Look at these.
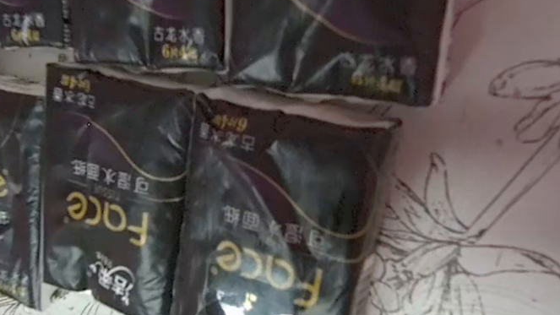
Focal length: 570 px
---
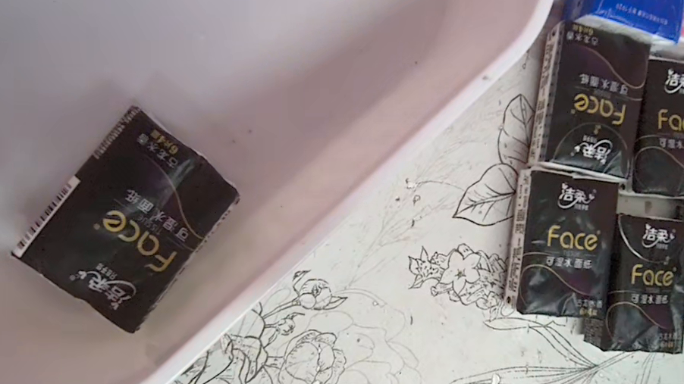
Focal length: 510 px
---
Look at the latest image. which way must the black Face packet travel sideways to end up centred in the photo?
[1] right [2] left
[2] left

